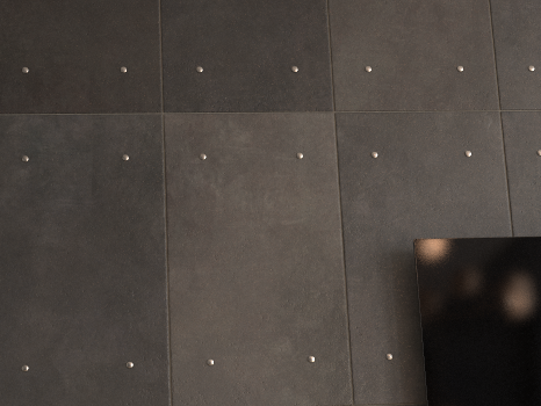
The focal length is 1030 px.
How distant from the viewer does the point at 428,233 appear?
347cm

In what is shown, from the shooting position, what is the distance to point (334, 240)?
3430mm

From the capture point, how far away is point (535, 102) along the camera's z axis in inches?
144

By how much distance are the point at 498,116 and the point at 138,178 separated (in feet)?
4.15

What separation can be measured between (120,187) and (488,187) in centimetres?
125

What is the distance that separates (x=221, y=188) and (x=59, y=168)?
54 centimetres

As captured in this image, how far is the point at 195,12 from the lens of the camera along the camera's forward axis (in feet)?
12.0

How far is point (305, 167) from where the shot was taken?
3.51 metres

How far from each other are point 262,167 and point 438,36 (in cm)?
80

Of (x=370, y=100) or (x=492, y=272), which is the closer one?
(x=492, y=272)

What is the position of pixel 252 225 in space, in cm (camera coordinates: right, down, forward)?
(-6, 8, 342)

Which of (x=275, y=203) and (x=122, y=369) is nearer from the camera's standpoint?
(x=122, y=369)

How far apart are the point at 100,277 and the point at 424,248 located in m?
1.06

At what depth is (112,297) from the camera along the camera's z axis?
3301 mm

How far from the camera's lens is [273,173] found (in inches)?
137

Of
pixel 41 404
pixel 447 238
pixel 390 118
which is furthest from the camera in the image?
pixel 390 118

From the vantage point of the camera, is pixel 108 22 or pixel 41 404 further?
pixel 108 22

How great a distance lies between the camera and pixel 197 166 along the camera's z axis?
3.47 m

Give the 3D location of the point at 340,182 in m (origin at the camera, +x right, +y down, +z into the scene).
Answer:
(0.24, -0.07, 3.50)

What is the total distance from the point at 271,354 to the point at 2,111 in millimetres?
1204

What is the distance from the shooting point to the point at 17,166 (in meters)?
3.42

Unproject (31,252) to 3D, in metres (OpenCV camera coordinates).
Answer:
(-0.77, 0.16, 3.33)

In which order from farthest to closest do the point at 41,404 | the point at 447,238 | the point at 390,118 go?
the point at 390,118 → the point at 447,238 → the point at 41,404
